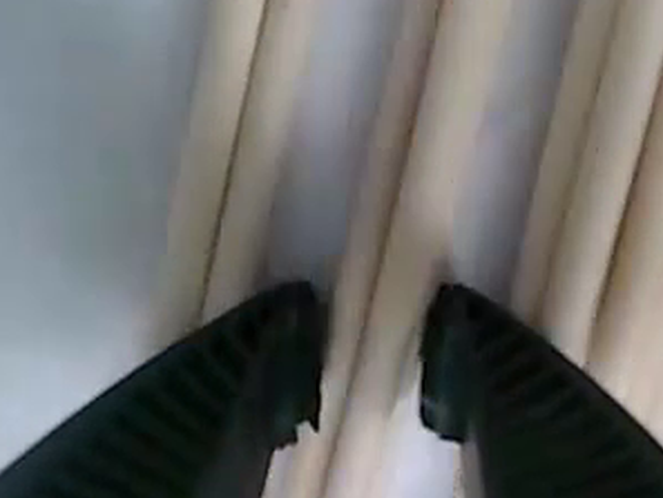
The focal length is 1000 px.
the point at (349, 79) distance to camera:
13 centimetres.
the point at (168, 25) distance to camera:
13 centimetres.
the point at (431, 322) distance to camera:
13 centimetres.
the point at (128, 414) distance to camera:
11 centimetres.
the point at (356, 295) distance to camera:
14 centimetres.
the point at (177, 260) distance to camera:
14 centimetres.
